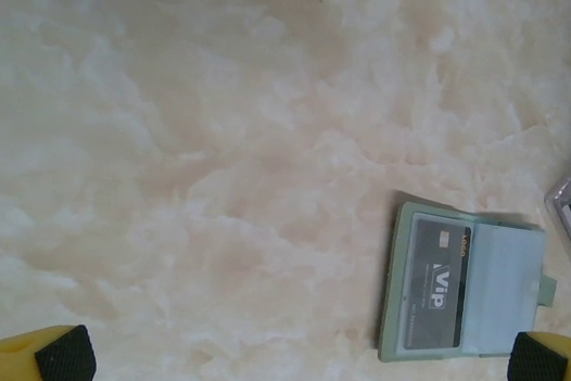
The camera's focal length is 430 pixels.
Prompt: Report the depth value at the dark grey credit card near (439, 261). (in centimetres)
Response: The camera is 29.0 cm from the dark grey credit card near (439, 261).

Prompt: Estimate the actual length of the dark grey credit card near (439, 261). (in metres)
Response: Roughly 0.087 m.

